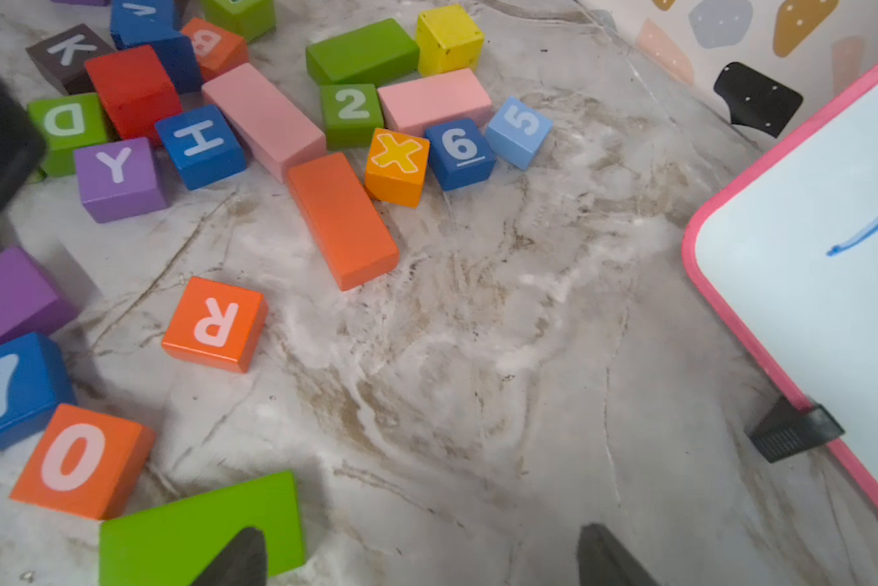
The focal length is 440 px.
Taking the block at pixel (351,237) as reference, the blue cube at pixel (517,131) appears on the right side in the photo.
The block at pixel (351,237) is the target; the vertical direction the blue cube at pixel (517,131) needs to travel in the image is down.
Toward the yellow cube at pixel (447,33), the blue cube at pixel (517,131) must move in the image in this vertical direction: up.
